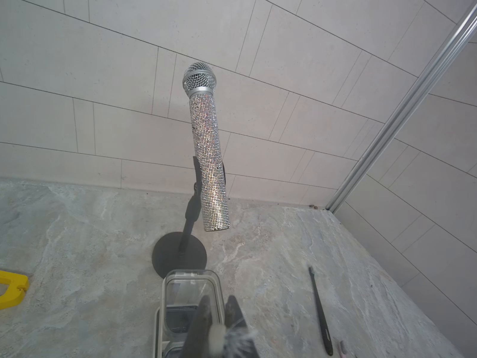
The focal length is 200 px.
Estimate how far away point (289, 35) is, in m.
0.435
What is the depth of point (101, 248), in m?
0.380
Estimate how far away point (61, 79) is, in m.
0.386
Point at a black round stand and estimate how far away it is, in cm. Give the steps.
Location: (167, 260)
Endpoints: (151, 258), (204, 247)
Apparent size = sqrt((204 - 151)^2 + (258 - 247)^2) = 54 px
Physical size: about 10.6 cm
Distance from the camera = focal length * physical size / apparent size = 200 * 10.6 / 54 = 39.3 cm
